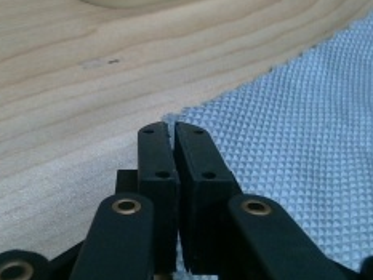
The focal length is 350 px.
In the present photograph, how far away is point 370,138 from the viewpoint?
0.17m

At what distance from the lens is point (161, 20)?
177 millimetres

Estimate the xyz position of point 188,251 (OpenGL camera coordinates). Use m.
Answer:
(0.000, -0.027, -0.084)

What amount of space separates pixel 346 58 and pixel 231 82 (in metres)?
0.08

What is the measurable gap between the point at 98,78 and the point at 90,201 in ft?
0.18

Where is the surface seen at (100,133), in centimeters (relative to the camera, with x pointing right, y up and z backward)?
(-3.3, 0.2, -12.7)

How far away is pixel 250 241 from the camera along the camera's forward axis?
6.4 centimetres

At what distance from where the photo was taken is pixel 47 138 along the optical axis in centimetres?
11.9

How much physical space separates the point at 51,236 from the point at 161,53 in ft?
0.32

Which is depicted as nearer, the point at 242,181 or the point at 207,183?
the point at 207,183

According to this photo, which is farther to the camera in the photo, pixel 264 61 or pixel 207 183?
pixel 264 61

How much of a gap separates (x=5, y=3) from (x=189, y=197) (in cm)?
13.3

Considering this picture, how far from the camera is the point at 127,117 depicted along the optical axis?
5.33 inches

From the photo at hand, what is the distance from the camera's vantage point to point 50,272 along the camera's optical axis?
5.6 cm

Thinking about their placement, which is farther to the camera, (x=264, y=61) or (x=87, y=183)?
(x=264, y=61)

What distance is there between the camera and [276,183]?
0.401ft

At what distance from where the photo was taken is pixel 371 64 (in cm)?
20.5
